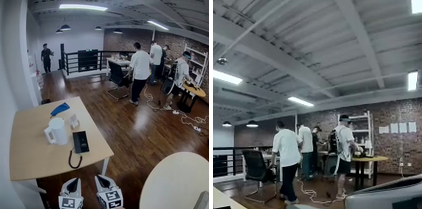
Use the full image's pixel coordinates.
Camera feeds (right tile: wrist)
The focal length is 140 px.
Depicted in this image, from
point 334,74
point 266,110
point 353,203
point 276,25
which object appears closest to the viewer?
point 353,203

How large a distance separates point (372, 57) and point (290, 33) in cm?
158.5

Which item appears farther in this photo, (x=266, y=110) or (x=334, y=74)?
(x=266, y=110)

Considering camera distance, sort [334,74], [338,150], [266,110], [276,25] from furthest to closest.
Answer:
1. [266,110]
2. [334,74]
3. [338,150]
4. [276,25]

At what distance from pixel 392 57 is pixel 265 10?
2861mm

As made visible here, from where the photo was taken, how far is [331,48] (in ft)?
9.89

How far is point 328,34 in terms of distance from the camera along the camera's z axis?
2.61m

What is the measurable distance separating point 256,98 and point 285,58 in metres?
2.59

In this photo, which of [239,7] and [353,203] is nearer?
[353,203]

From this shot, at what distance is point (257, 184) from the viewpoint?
2.99 meters

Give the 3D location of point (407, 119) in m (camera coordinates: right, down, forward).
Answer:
(2.835, 0.379, 4.400)

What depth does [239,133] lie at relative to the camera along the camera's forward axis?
5056mm

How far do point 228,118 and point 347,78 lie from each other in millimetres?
4520

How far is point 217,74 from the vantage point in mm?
2267

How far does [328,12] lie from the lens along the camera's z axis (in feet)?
6.94

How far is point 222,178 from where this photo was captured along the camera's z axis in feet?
9.95

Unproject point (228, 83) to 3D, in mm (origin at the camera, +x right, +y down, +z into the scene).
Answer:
(-2452, -692, 3616)

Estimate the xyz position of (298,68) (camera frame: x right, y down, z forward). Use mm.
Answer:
(-413, -832, 3303)

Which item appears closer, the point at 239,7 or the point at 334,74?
the point at 239,7

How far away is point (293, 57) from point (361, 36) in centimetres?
153.5

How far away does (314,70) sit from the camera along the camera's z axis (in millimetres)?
3889

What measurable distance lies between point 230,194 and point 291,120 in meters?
3.59

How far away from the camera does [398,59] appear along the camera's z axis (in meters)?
3.45
